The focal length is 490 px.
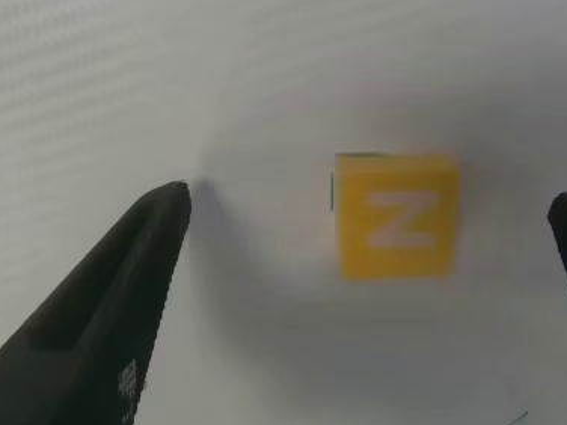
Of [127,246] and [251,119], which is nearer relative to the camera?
[127,246]

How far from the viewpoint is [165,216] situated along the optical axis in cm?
11.3

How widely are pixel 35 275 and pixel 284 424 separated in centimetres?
9.0

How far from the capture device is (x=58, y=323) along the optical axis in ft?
0.277

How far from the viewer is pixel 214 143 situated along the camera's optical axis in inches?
5.05

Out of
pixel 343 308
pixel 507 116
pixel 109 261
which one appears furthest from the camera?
pixel 343 308

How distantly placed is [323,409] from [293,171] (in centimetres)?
8.2

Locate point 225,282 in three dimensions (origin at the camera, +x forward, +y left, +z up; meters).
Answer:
(0.143, 0.016, -0.020)

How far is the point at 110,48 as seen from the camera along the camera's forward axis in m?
0.121

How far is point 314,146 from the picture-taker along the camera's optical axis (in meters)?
0.128

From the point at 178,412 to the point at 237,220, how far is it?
0.071 meters

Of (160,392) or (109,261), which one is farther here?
(160,392)

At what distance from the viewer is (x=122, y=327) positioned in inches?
3.53

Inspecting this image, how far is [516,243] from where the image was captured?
135mm

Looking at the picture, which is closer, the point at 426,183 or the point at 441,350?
the point at 426,183

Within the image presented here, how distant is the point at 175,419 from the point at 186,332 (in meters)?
0.035

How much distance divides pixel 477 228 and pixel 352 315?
4.5cm

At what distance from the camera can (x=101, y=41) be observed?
0.395ft

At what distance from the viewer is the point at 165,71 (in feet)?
0.401

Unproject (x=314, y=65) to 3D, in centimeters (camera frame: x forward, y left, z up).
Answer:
(12.0, -0.8, 3.6)

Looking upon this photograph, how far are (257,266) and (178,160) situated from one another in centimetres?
3.6

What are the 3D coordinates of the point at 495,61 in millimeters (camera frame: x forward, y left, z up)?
(118, -53, 38)

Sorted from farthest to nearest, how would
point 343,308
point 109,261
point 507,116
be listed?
1. point 343,308
2. point 507,116
3. point 109,261
